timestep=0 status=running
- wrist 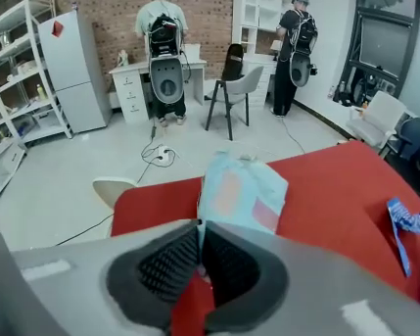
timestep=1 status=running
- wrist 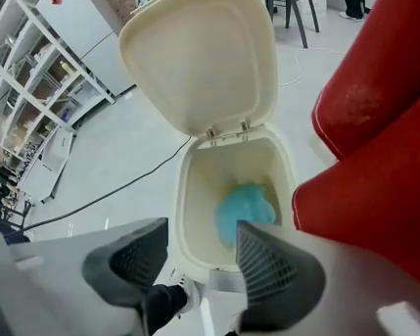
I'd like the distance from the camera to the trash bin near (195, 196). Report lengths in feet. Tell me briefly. Depth: 1.0ft.
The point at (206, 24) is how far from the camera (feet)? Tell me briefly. Roughly 0.4ft from the viewpoint.
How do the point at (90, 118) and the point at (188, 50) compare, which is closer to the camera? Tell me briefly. It's the point at (188, 50).
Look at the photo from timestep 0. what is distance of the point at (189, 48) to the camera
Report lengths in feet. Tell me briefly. About 4.6ft from the camera.
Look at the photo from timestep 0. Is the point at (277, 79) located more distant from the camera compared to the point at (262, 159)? yes
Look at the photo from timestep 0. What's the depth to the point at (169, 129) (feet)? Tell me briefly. The point at (169, 129) sits about 5.7ft away.
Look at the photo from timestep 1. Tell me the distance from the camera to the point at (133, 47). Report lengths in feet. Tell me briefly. 0.4ft from the camera.
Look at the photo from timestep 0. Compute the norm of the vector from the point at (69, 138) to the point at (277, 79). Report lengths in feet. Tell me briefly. About 10.0ft.
